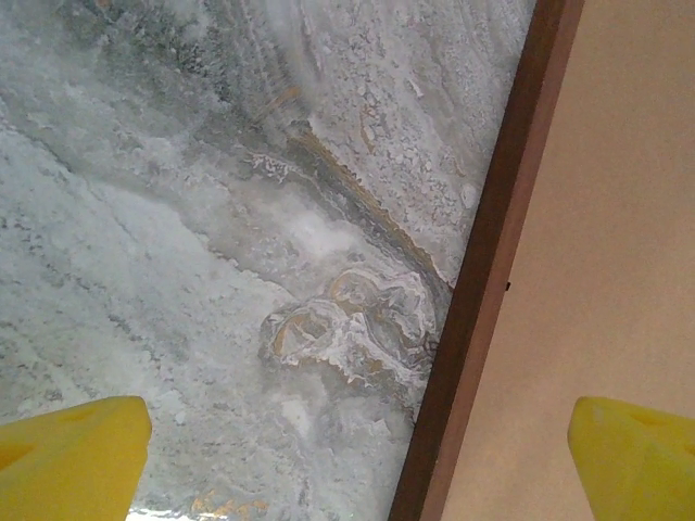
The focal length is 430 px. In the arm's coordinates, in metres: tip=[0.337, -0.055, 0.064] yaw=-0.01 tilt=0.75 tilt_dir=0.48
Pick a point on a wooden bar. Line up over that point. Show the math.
Wooden bar: pixel (479, 292)
Spot straight below the gripper: (254, 358)
Offset right in the image ≈ 0.101 m
Offset up in the image ≈ 0.010 m
Image right, in the arm's axes = (cos(yaw), sin(yaw)) = (cos(-0.01), sin(-0.01)) = (1.000, -0.010)
Image up, in the arm's axes = (-sin(yaw), cos(yaw)) = (0.010, 1.000)
Move = offset right × image right + offset up × image up = 0.101 × (1.000, -0.010) + 0.010 × (0.010, 1.000) = (0.101, 0.009) m
Goal = tip + move = (0.337, -0.055) + (0.101, 0.009) = (0.438, -0.046) m
Length of the move = √(0.101² + 0.009²) = 0.101 m
Lined up before moving (within 0.02 m)? 0.101 ≥ 0.02, so no
